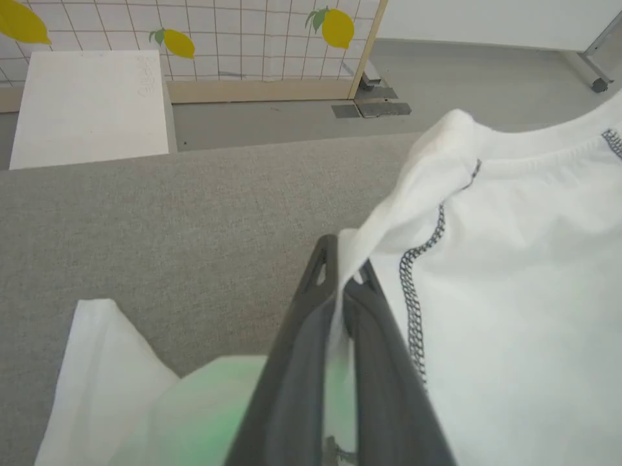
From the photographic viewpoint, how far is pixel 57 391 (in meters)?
0.172

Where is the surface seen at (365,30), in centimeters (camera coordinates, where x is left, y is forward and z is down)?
(-12.4, 68.6, -46.3)

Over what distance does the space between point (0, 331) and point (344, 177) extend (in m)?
0.255

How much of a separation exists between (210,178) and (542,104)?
130.0cm

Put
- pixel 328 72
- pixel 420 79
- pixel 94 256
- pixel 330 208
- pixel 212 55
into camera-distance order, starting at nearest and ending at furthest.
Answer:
pixel 94 256 < pixel 330 208 < pixel 212 55 < pixel 328 72 < pixel 420 79

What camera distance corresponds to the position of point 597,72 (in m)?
1.200

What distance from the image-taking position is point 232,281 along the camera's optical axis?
0.218 meters

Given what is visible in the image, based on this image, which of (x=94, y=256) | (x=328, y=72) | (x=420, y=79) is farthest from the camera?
(x=420, y=79)

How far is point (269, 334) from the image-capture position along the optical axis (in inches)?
8.10

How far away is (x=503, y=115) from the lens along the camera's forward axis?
0.980 m

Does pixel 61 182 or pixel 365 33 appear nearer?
pixel 61 182

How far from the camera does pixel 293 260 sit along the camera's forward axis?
0.767ft

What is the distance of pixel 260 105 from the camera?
79.4 centimetres

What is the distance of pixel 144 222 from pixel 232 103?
639 mm

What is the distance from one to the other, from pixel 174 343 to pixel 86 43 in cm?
64.2

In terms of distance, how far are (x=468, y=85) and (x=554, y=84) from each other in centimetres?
46.3

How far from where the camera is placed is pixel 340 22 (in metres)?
0.657

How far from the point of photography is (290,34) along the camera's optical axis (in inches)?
25.79

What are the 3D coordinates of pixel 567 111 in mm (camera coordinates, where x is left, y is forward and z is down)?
(-949, 1066, -451)

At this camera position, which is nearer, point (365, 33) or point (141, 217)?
point (141, 217)

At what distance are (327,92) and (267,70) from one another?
17.8 cm

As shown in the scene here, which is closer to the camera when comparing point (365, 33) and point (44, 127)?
point (44, 127)

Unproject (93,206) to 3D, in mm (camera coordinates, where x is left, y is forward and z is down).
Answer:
(155, 230, -20)
